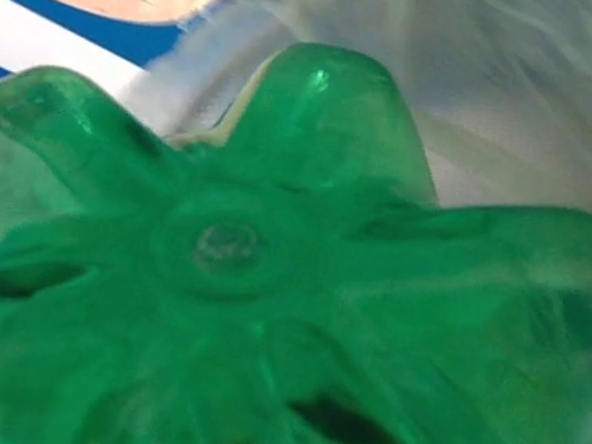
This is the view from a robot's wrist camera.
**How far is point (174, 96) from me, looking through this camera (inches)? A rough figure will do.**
Close to 11 in.

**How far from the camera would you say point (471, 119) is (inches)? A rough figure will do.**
About 10 in.

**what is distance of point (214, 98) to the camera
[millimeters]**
It's 261 mm away.

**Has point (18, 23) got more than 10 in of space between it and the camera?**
Yes

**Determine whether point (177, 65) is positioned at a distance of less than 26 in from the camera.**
Yes

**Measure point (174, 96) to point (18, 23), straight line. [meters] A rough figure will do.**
Around 0.18 m, point to point.

